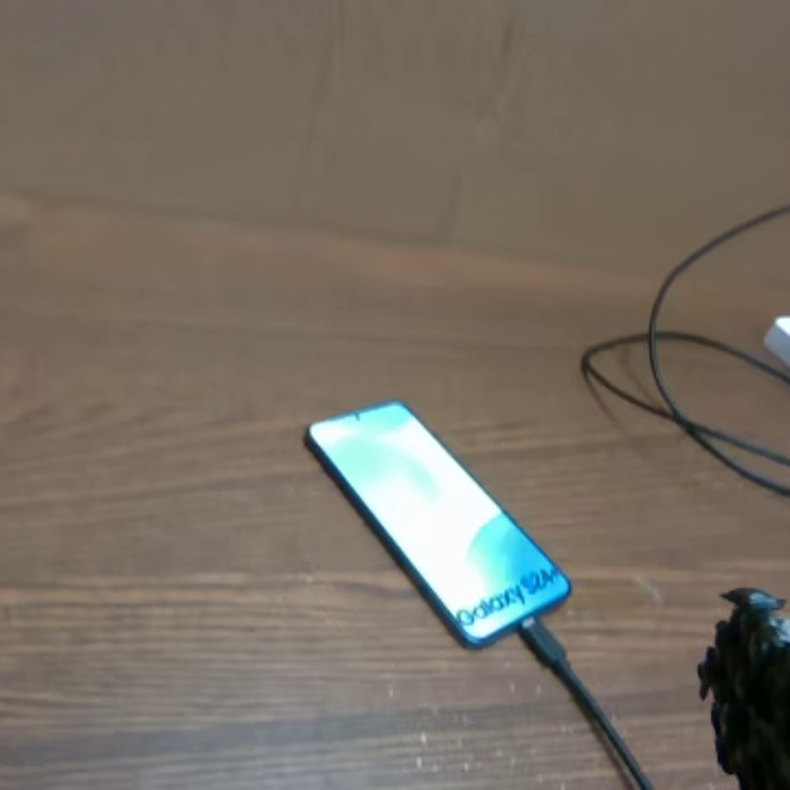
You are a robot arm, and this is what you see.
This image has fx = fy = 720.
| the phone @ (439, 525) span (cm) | 15.7 |
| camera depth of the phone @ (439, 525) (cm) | 38.2 |
